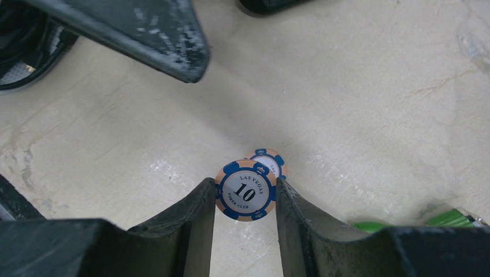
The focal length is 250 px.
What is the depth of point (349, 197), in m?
0.207
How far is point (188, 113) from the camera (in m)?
0.230
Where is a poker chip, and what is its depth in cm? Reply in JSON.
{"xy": [245, 179], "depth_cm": 14.6}
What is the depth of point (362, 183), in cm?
20.6
